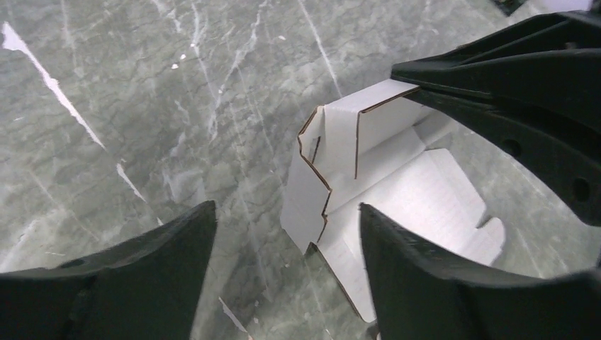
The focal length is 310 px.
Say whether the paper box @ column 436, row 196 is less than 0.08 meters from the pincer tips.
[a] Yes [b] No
[b]
